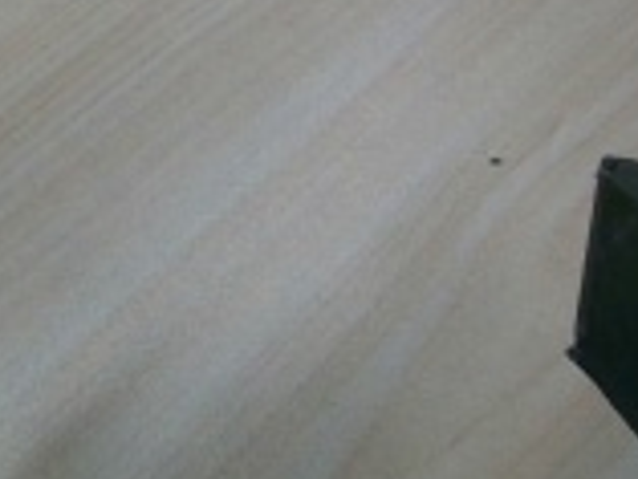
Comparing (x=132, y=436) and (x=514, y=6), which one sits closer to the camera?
(x=132, y=436)

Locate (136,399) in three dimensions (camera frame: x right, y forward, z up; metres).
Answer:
(-0.028, 0.134, -0.024)

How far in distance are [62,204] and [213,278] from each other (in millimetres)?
29

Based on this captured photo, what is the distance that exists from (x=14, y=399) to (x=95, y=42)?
67 millimetres

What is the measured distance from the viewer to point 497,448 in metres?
0.138

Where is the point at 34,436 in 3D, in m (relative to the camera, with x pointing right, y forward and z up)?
(-0.043, 0.131, -0.030)

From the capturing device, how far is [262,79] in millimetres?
159

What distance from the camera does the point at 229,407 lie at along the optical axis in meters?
0.136

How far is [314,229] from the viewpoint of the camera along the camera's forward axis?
0.488 feet

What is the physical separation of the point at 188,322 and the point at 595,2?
9.9 cm

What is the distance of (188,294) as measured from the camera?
0.466 ft

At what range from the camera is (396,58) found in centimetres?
16.4

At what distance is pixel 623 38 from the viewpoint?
170 mm

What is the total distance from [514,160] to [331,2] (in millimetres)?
45

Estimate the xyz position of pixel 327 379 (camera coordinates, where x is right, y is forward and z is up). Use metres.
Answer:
(0.001, 0.139, -0.021)

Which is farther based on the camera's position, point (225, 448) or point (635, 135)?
point (635, 135)

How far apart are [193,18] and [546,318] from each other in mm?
81

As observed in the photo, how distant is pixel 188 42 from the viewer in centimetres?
16.1

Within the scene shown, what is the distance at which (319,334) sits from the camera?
14.2 cm

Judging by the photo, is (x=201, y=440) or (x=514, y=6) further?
(x=514, y=6)

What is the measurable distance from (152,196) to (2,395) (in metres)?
0.040
